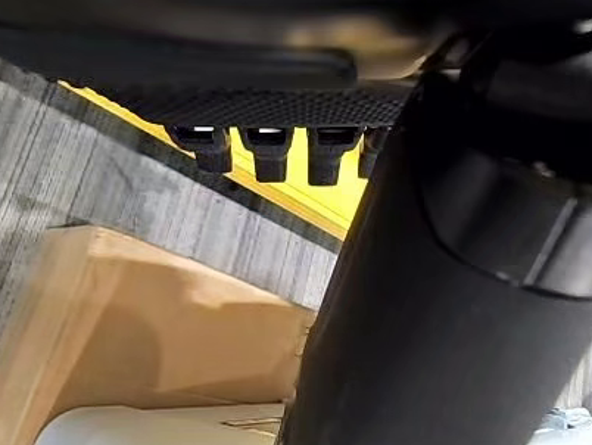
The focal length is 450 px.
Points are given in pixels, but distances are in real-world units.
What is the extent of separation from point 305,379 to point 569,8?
6.7cm

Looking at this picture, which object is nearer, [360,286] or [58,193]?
[360,286]

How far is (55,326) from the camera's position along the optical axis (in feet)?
1.274

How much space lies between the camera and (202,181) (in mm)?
683

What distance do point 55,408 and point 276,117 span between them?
38.6 cm

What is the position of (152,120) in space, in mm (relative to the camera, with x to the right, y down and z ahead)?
(-31, -22, 96)

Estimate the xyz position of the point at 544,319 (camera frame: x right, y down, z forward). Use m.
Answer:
(0.032, 0.013, 0.058)

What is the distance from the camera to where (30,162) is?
0.529 metres

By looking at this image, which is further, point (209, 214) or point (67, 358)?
point (209, 214)

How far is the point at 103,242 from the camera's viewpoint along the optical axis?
41.4 cm

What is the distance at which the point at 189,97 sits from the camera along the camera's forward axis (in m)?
0.084

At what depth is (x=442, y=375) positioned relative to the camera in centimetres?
6.3

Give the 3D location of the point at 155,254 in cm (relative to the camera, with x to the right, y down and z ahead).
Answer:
(-14.1, 3.2, 44.8)

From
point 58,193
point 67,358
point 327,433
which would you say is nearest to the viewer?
point 327,433

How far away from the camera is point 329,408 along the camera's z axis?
74mm

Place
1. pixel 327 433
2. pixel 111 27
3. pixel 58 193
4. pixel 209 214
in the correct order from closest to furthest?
pixel 111 27, pixel 327 433, pixel 58 193, pixel 209 214

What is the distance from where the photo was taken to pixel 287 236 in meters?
0.803

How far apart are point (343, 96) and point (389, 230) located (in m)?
0.033

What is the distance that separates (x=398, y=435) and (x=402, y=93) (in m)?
0.058

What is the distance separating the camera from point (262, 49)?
52mm

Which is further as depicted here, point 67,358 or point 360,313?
point 67,358

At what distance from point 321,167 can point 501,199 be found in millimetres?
123

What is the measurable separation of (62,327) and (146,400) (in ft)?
0.343
